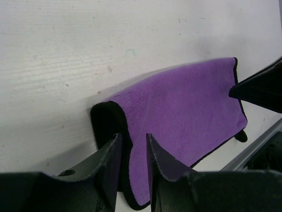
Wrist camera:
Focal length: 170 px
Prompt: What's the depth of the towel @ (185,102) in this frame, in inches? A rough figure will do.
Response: 10

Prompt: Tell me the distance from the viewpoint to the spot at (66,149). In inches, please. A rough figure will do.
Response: 7

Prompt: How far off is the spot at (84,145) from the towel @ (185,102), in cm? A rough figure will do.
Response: 15

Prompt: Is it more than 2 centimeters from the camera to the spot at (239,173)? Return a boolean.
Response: true

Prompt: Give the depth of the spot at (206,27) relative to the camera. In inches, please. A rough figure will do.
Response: 12

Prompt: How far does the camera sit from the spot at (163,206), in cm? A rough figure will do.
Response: 6

